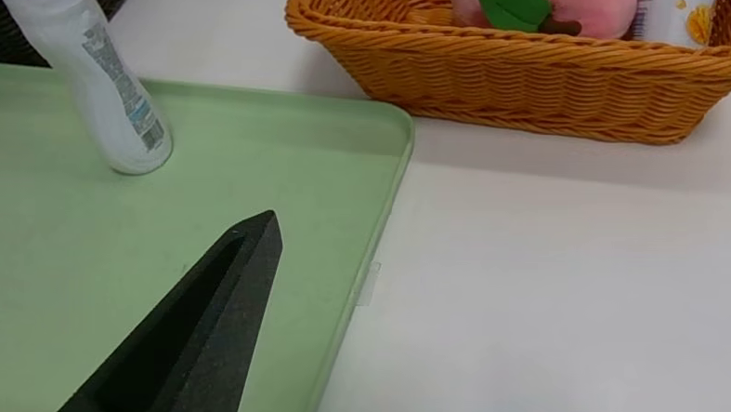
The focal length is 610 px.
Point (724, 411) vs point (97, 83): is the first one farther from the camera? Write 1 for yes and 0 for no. 0
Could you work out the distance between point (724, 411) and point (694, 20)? Approximately 241 millimeters.
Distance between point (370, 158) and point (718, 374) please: Approximately 246 millimeters.
